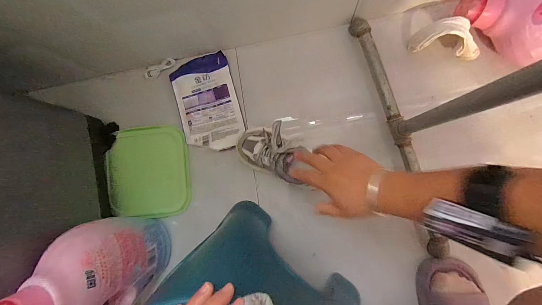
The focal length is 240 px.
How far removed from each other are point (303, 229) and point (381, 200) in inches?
9.44

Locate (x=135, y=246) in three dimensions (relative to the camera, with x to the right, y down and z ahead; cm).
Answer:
(-23.8, 16.6, 42.6)

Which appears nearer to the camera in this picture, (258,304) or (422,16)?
(258,304)

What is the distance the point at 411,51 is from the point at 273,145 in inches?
13.87

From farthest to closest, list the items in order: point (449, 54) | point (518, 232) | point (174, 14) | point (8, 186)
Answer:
point (174, 14) → point (449, 54) → point (8, 186) → point (518, 232)

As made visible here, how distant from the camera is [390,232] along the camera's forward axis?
1.637 feet

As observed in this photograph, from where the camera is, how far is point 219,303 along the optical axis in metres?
0.231

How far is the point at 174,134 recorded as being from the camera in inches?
21.26

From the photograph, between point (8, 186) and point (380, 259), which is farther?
point (380, 259)

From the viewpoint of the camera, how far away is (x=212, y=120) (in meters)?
0.541

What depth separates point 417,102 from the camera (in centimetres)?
51.3

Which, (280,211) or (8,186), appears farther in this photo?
(280,211)

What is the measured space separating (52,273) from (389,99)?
1.955ft

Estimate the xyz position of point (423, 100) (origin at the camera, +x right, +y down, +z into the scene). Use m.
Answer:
(0.318, -0.108, 0.508)

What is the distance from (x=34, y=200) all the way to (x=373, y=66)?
0.597 meters

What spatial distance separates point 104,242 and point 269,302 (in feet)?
0.925

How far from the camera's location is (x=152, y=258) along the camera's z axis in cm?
47.5

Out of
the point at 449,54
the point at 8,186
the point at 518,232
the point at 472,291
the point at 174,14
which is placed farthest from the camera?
the point at 174,14

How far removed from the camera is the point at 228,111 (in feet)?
1.775

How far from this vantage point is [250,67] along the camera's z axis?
55.2 cm

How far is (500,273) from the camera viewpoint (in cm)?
48.9

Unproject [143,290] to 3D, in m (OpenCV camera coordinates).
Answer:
(-0.240, 0.261, 0.458)

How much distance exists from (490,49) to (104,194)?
2.673ft
